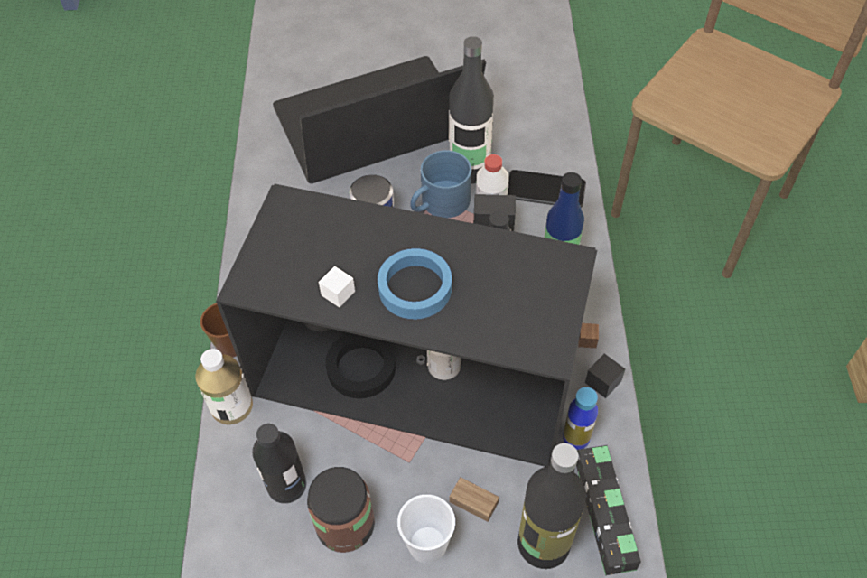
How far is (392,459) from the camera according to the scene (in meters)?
1.406

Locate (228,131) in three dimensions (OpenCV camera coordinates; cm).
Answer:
(-68.7, -52.7, 309.0)

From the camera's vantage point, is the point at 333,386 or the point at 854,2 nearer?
the point at 333,386

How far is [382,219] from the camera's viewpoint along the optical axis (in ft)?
4.331

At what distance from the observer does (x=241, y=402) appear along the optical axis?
141.0cm

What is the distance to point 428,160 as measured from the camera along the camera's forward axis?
1.646m

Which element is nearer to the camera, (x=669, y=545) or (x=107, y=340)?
(x=669, y=545)

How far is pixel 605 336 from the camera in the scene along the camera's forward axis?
1.523 metres

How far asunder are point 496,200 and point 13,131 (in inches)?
86.10

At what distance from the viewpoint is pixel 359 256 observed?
50.49 inches

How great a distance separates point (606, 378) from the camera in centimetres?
143.1

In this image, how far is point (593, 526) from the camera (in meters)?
1.330

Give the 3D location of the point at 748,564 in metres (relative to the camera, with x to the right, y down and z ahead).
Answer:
(0.763, 0.666, 2.241)

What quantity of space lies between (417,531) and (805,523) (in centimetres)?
136.6

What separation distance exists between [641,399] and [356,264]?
4.699 feet

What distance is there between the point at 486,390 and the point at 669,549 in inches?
41.54

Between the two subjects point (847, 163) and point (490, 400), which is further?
point (847, 163)
